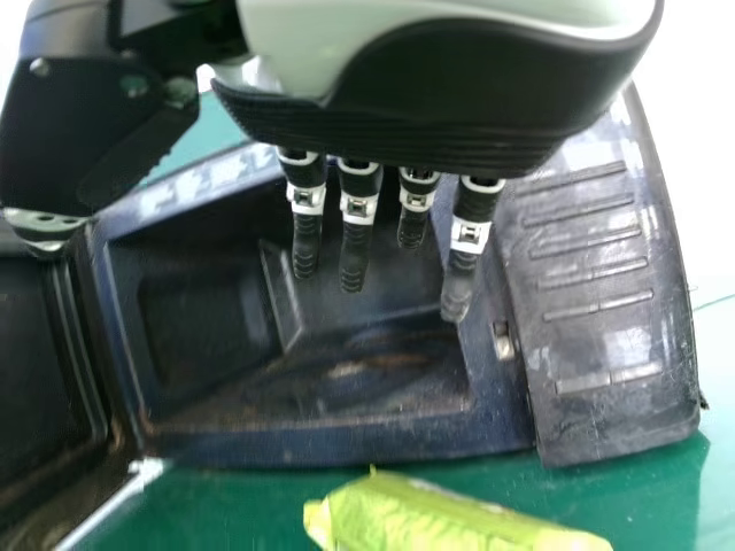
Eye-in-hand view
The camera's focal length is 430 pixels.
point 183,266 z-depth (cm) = 44.9
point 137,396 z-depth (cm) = 35.2
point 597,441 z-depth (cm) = 22.4
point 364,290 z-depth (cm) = 59.6
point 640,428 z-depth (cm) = 21.8
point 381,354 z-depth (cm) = 52.7
